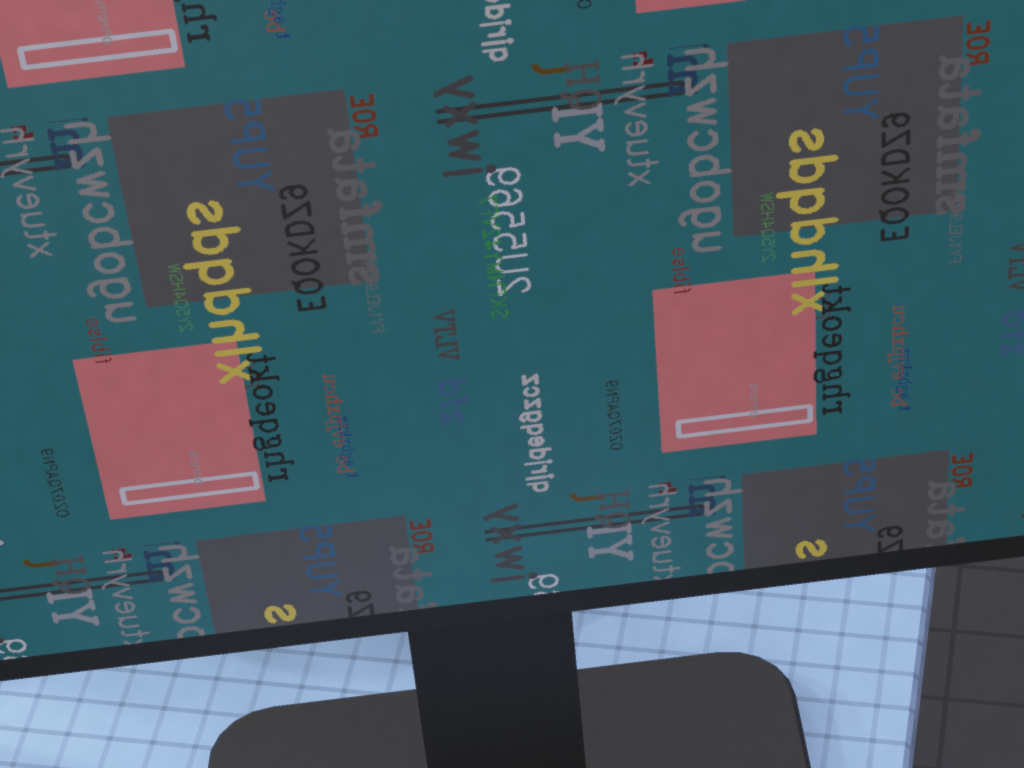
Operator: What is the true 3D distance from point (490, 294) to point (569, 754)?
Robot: 231 mm
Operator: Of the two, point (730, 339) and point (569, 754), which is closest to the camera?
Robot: point (730, 339)
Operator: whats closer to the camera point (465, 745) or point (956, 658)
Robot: point (465, 745)
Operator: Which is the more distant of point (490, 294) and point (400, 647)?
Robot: point (400, 647)
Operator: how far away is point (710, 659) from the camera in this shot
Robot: 1198 mm
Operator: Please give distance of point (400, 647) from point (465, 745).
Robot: 130 mm
